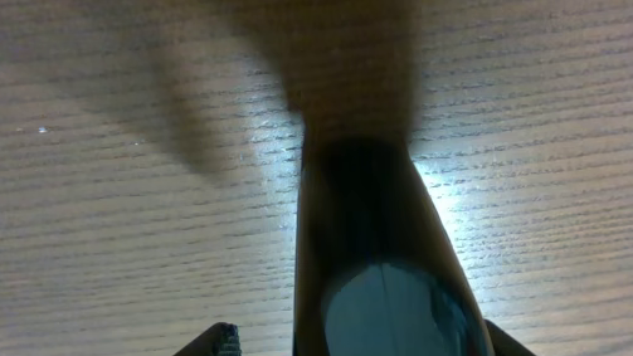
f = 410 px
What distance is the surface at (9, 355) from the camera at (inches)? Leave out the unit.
6.0
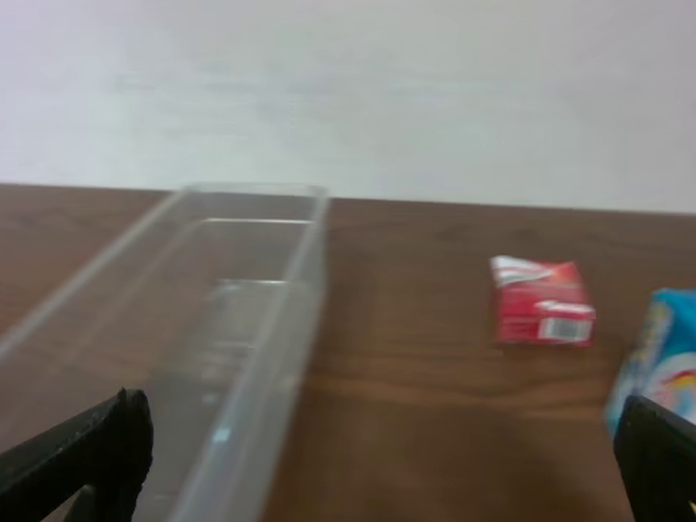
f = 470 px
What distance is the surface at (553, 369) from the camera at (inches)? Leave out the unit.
13.4
